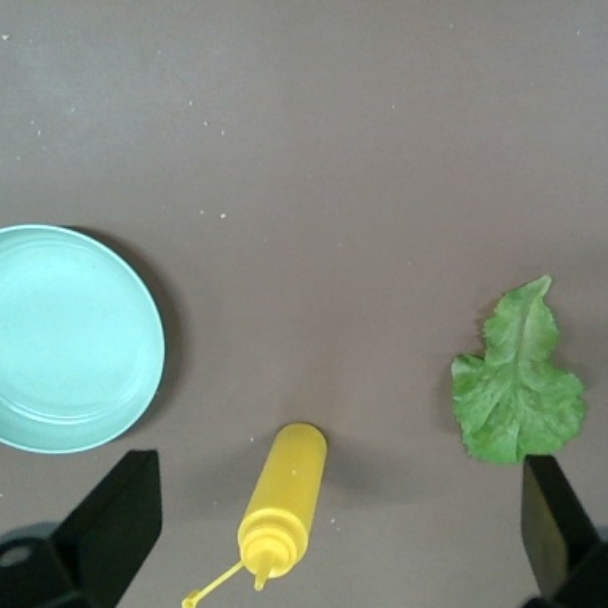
Based on the image, should the gripper go left or right to approach the lettuce leaf?
a. left
b. right
b
In the image, to move the lettuce leaf to the yellow squeeze bottle, is the direction down or up?
a. down
b. up
a
Across the image, toward the yellow squeeze bottle, which way does the lettuce leaf need to go? Left or right?
a. left
b. right
a
